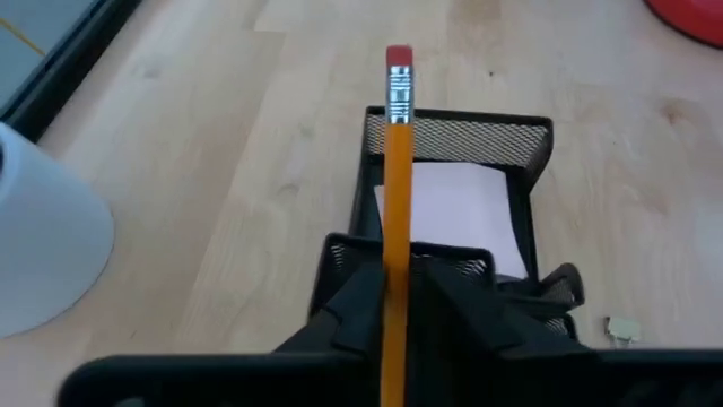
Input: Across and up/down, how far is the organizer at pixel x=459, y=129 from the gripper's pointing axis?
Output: You'd move 42 millimetres to the right and 27 millimetres up.
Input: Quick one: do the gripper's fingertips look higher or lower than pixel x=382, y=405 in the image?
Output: The gripper's fingertips are higher in the image.
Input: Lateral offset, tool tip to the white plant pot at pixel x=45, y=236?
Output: 170 millimetres to the left.
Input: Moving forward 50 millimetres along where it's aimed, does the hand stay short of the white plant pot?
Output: Yep.
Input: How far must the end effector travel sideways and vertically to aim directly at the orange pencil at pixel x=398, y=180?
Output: 1 millimetre to the left, then 29 millimetres up.
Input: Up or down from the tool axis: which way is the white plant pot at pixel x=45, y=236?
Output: Shift down.
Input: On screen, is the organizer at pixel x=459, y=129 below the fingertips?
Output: Nope.
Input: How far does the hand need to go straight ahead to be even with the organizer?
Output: 109 millimetres.
